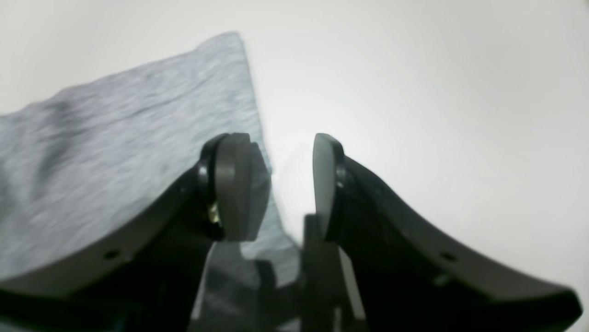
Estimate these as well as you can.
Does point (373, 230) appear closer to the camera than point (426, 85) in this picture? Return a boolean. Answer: True
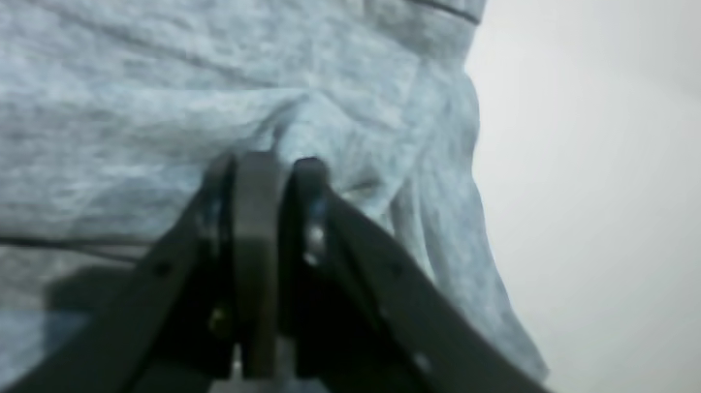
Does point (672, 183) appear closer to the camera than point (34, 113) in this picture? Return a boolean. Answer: False
